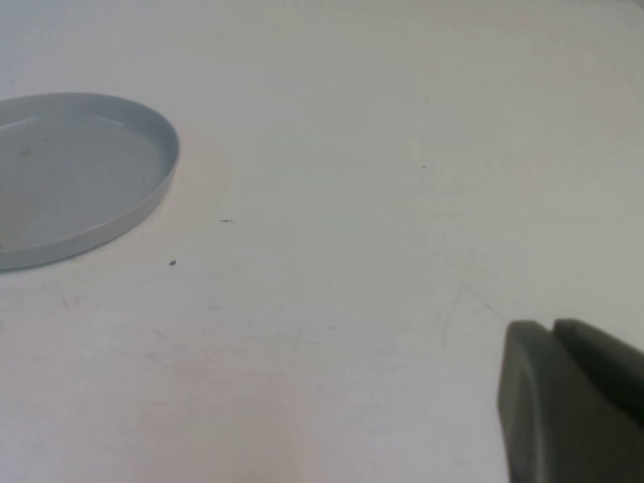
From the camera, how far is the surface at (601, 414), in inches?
roughly 3.3 inches
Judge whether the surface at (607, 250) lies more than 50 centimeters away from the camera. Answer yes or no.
no
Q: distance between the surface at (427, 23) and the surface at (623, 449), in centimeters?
roughly 57.2 centimeters
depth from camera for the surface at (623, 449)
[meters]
roughly 0.075 meters
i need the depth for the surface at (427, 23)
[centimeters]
roughly 58.8 centimeters
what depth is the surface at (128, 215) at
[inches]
roughly 12.9 inches
